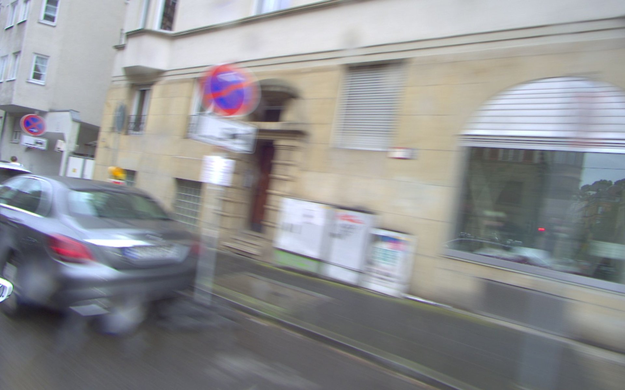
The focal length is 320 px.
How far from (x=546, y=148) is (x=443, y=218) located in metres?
1.80

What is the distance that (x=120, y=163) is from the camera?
11.1m

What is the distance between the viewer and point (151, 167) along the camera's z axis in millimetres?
10184

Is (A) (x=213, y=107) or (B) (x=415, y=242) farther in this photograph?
(B) (x=415, y=242)

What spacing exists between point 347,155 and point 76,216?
4688mm

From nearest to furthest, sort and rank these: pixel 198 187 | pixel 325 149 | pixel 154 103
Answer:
pixel 325 149, pixel 198 187, pixel 154 103

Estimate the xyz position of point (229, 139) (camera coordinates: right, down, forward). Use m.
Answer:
(-0.99, -0.73, 3.74)

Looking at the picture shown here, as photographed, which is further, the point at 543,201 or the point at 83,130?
the point at 83,130

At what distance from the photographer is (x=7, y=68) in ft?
50.8

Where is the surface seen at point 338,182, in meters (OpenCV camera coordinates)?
(0.52, -0.42, 6.68)

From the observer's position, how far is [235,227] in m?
8.28

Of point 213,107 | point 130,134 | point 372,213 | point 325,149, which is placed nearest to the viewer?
point 213,107

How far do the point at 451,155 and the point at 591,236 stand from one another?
2396 millimetres

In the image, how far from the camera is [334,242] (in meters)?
6.15

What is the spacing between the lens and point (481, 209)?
18.0ft

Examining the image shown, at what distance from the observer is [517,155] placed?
5447 mm

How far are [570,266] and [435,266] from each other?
75.6 inches

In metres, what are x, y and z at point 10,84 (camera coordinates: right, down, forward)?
(-14.17, -5.40, 15.01)

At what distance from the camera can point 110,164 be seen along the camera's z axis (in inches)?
450

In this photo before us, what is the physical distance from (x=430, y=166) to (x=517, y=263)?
204 cm

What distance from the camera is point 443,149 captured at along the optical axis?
5.65m

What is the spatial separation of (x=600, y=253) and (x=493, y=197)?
163cm

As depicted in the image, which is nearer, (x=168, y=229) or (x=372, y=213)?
(x=168, y=229)
